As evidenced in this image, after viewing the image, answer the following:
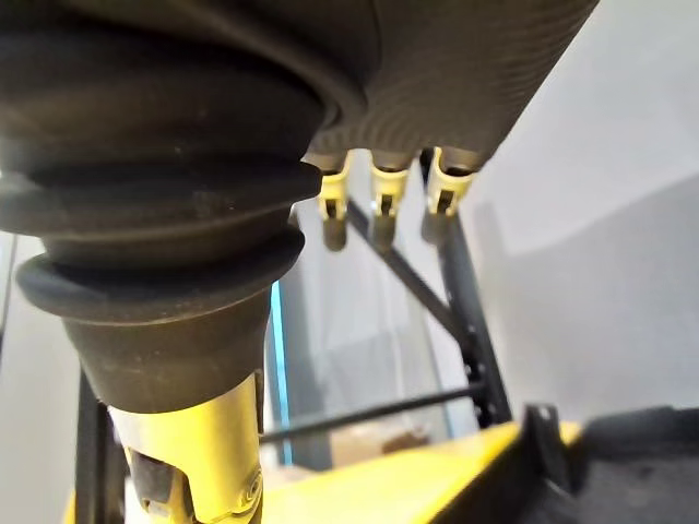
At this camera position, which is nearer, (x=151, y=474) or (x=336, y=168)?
(x=151, y=474)

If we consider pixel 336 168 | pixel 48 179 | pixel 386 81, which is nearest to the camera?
pixel 48 179

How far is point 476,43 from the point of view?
6.0 cm

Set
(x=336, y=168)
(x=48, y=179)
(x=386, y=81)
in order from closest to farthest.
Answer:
(x=48, y=179), (x=386, y=81), (x=336, y=168)

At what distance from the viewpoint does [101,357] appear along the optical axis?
68mm

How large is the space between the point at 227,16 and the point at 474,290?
59.9cm

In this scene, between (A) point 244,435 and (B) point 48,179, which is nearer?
(B) point 48,179

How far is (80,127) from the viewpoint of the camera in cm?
4.3

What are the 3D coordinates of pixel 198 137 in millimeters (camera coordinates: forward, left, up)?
(49, 21, 21)

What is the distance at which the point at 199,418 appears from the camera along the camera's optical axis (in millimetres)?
79

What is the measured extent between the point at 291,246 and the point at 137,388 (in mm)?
46

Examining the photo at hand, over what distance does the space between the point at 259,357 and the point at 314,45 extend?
0.07 m

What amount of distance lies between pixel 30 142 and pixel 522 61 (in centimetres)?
8.3

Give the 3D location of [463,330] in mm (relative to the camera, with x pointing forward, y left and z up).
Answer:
(575, -210, -91)

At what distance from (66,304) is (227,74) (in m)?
0.04

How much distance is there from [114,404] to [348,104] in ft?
0.28

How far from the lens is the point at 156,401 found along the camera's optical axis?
0.07m

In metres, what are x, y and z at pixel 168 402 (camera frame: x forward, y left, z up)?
(0.075, 0.039, -0.028)

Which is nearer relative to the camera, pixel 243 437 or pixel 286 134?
pixel 286 134

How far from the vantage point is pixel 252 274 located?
0.06 meters

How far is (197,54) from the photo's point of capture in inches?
1.73

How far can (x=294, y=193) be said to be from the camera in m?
0.06

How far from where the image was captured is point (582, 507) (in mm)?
148
